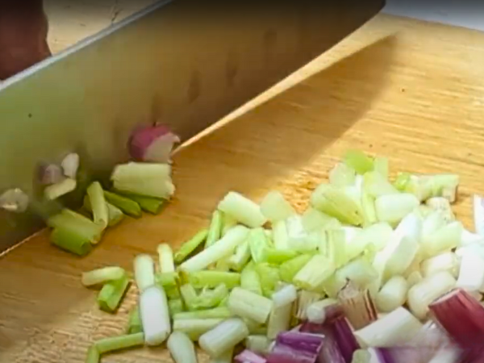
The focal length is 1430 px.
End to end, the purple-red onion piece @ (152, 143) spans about 16mm.
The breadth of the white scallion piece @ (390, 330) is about 8mm.
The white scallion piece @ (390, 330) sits 379mm from the camera.
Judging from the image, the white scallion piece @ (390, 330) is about 17mm long.
